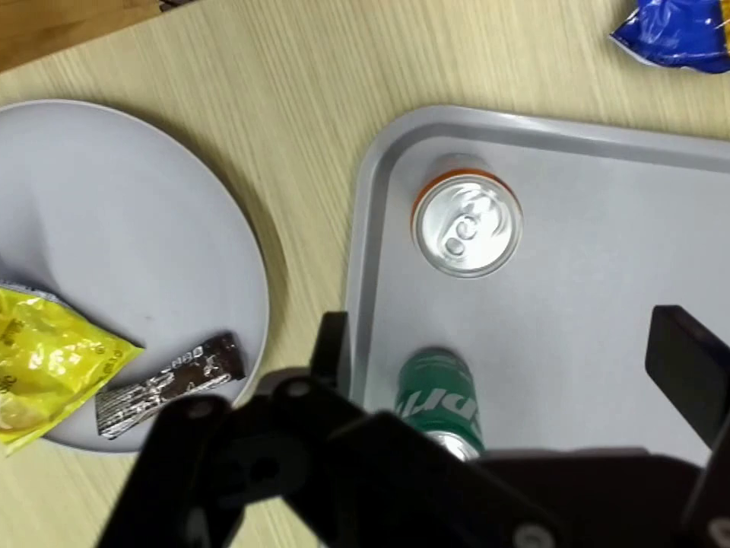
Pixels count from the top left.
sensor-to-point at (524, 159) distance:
37 centimetres
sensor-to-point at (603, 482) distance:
9 centimetres
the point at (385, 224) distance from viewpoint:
39 centimetres
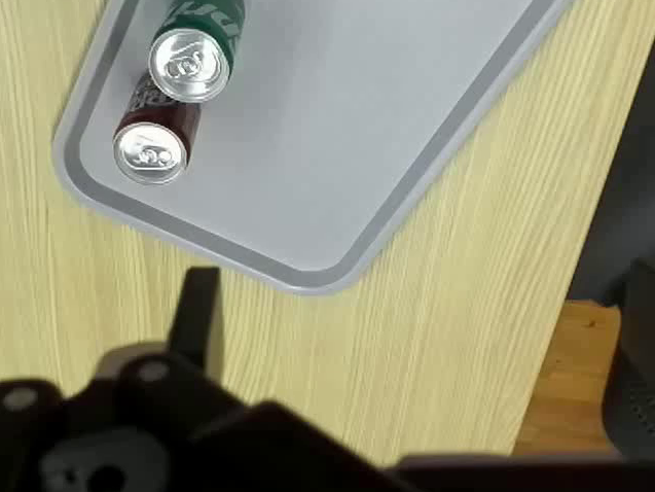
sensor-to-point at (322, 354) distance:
79 centimetres
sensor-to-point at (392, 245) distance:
70 centimetres
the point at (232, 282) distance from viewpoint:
74 centimetres
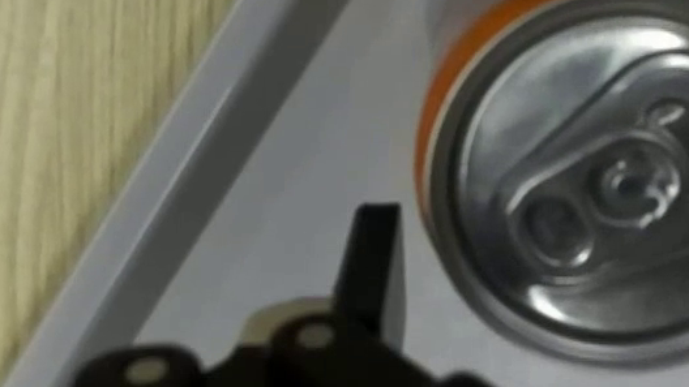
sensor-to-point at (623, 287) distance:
18 centimetres
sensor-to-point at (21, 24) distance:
24 centimetres
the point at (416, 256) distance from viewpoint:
24 centimetres
